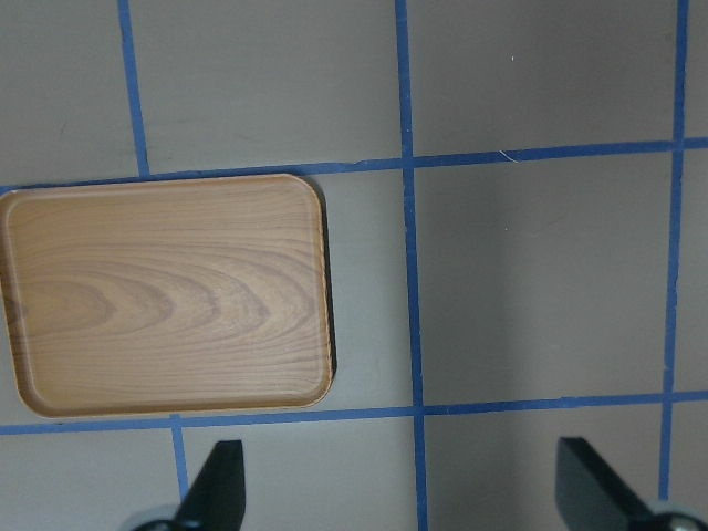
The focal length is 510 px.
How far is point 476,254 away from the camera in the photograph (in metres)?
0.48

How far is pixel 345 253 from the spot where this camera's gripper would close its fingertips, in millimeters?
332

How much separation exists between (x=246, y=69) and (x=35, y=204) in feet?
0.77

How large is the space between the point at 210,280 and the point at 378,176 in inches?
7.36

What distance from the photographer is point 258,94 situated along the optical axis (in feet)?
1.51

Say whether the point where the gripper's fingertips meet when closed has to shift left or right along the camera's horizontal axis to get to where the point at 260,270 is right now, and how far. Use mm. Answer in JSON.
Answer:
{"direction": "left", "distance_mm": 104}

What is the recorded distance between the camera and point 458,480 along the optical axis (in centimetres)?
51.9

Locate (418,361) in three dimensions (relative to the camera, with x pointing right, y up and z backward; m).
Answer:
(0.060, -0.091, -0.499)

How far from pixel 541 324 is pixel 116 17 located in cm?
47.9

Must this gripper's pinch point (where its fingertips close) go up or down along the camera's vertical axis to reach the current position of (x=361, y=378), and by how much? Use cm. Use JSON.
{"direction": "down", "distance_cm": 5.2}

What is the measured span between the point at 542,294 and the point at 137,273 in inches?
15.17

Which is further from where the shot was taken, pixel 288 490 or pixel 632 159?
pixel 288 490

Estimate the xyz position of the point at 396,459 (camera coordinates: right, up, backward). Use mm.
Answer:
(40, -194, -517)

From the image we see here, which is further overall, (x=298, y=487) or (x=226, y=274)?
(x=298, y=487)

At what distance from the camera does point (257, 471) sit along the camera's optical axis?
1.712ft

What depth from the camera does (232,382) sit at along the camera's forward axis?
0.51 metres

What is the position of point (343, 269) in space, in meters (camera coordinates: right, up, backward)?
(-0.013, -0.002, -0.486)

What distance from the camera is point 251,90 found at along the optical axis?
18.16 inches

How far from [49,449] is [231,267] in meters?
0.27

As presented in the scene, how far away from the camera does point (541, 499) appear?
1.707ft

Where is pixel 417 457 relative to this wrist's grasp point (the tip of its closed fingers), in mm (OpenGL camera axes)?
(49, -133, -355)

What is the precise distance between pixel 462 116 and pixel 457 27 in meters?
0.08

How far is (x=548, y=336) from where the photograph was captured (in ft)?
1.62

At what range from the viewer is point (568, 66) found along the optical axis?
1.482ft

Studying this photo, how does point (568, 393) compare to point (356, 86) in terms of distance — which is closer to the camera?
point (356, 86)
